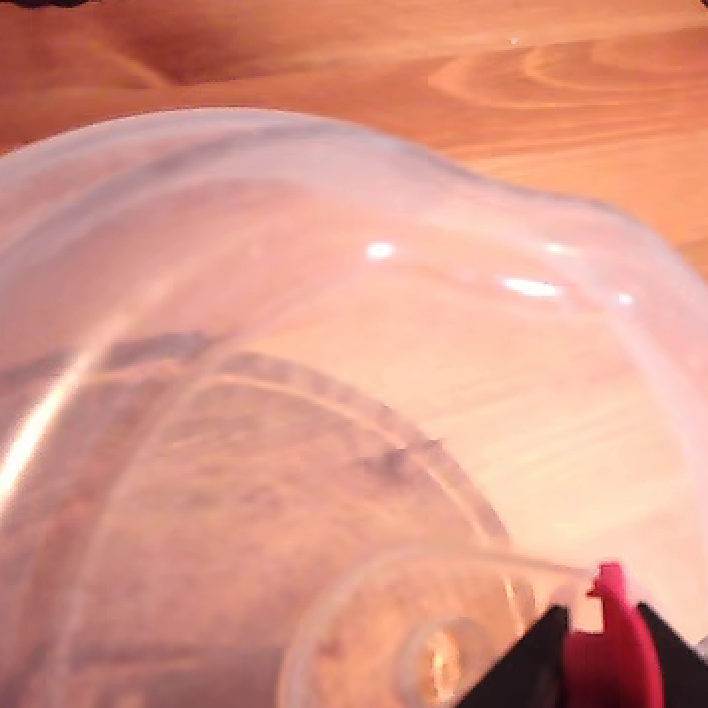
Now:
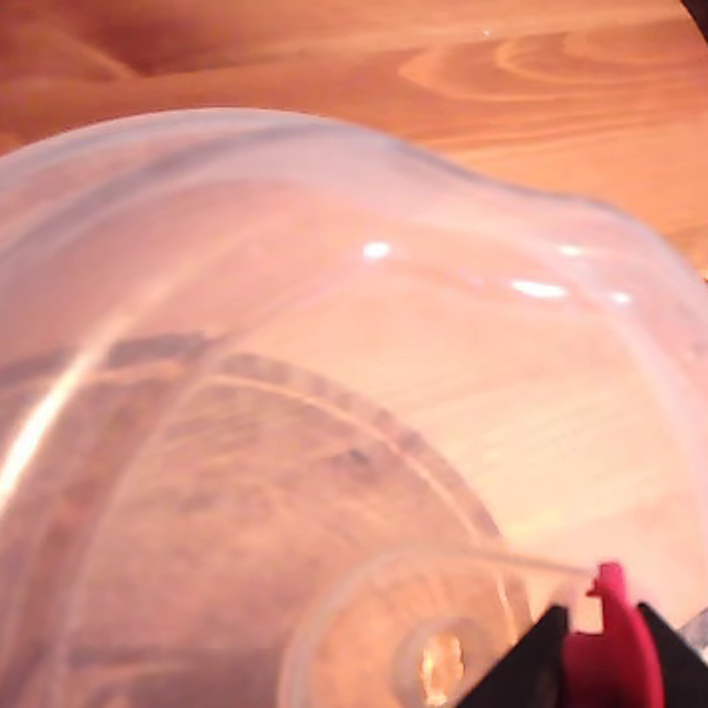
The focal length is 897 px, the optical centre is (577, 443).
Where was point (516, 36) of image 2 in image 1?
[544, 44]
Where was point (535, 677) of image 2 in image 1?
on the gripper
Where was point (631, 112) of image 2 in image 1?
[657, 119]
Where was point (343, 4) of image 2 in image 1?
[373, 14]
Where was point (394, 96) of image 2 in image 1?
[423, 104]
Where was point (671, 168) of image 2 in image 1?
[697, 175]
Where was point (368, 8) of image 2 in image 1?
[398, 18]
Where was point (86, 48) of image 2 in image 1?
[121, 58]
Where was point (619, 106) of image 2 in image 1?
[646, 113]
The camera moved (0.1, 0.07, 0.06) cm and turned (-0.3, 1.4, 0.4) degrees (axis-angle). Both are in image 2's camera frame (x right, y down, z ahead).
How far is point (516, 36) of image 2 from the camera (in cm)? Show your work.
Match in image 1: (544, 44)
Lens distortion: small
Corrected for the turn = (544, 44) rotated by (0.3, -1.4, -0.4) degrees = (519, 38)
Disparity in x = 519 - 516 = 3 px, too small to triangulate
Depth by eye: about 35.3 cm
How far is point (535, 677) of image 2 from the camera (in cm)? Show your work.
Match in image 1: it moves with the camera, so can't triangulate
Depth by eye: about 10.6 cm
